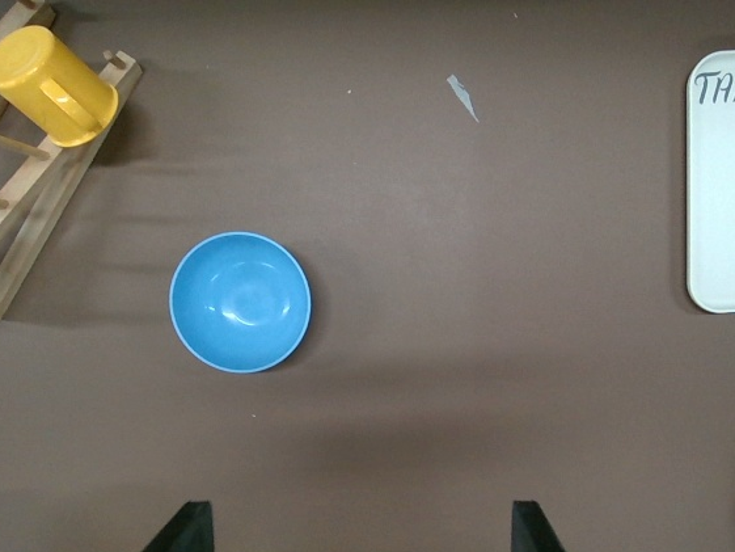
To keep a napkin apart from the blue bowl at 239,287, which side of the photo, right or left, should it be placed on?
right
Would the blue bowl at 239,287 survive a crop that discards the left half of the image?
no
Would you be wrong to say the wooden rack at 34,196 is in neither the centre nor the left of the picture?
yes
